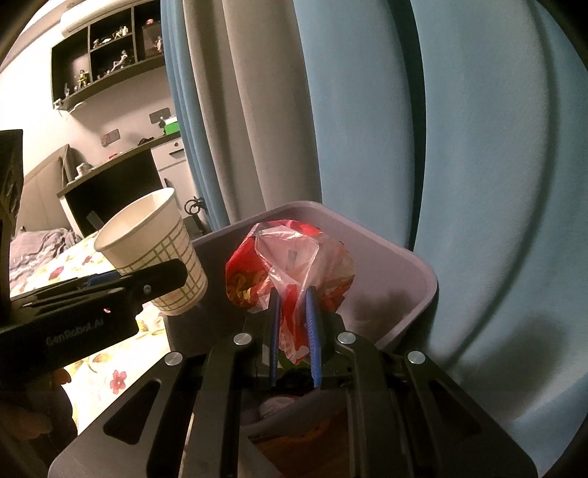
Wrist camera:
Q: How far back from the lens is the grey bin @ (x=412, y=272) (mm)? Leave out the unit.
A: 204
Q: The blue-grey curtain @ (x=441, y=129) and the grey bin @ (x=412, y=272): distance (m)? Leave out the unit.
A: 0.138
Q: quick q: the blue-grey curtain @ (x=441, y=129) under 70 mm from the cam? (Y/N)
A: N
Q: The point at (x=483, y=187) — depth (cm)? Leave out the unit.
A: 10.6
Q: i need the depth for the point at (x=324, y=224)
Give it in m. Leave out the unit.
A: 0.311
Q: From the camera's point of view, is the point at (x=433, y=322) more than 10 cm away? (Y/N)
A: Y
